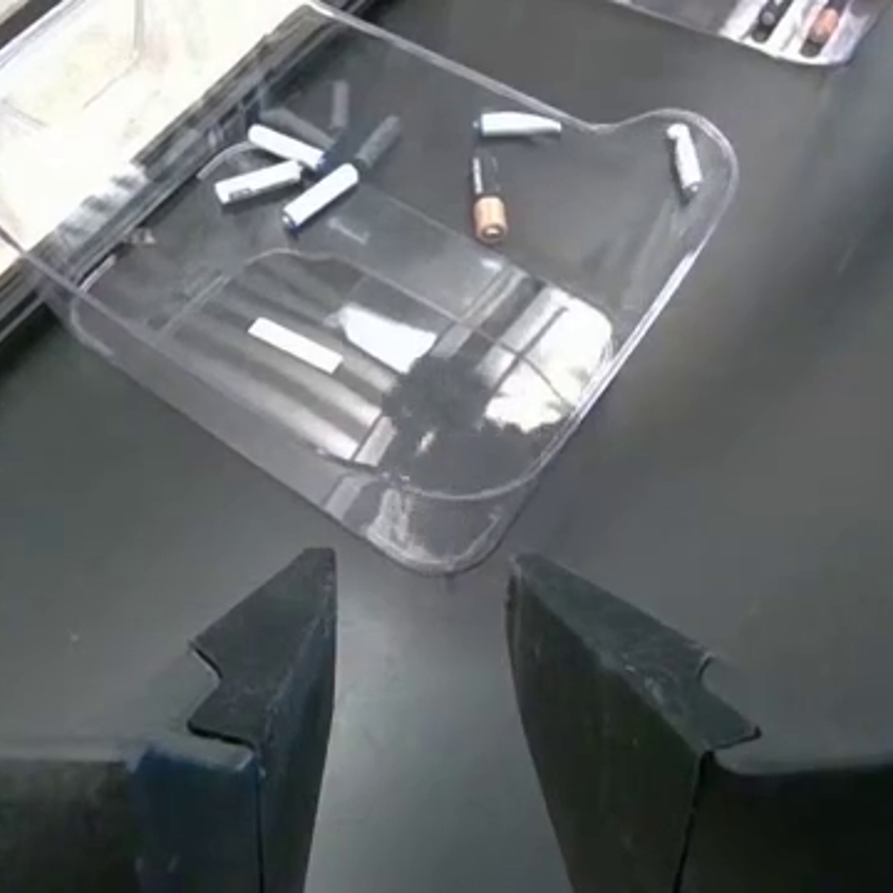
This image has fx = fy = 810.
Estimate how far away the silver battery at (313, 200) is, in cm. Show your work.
Real size ≈ 4.6 cm
Edges: (283, 223), (355, 170)
Size in the image = √((355 − 283)² + (223 − 170)²) = 89 px
Distance from the camera = focal length × real size / size in the image = 810 × 4.6 / 89 = 41.9 cm
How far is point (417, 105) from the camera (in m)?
0.426
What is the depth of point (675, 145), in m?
0.277
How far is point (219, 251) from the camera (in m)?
0.392
